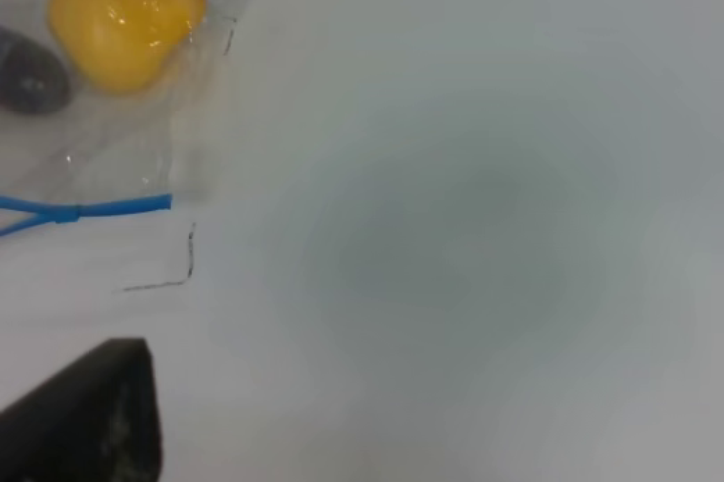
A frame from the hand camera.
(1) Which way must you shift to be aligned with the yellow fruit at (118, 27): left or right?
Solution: left
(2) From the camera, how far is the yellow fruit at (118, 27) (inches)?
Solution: 19.5
